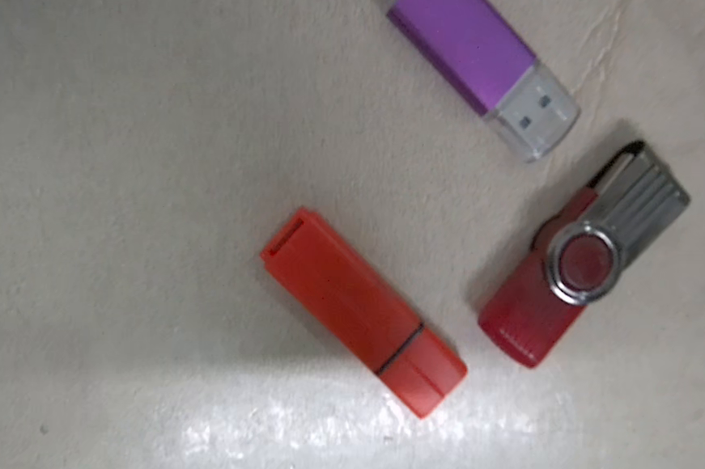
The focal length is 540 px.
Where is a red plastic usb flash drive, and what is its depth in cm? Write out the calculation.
Location: (314, 262)
Edge pixels: (280, 230), (447, 393)
Size in the image = sqrt((447 - 280)**2 + (393 - 230)**2) = 233 px
Actual size ~ 5.3 cm
Depth = focal length * actual size / size in the image = 540 * 5.3 / 233 = 12.3 cm
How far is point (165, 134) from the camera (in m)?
0.121
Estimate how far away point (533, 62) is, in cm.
12.1
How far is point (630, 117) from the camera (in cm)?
12.7
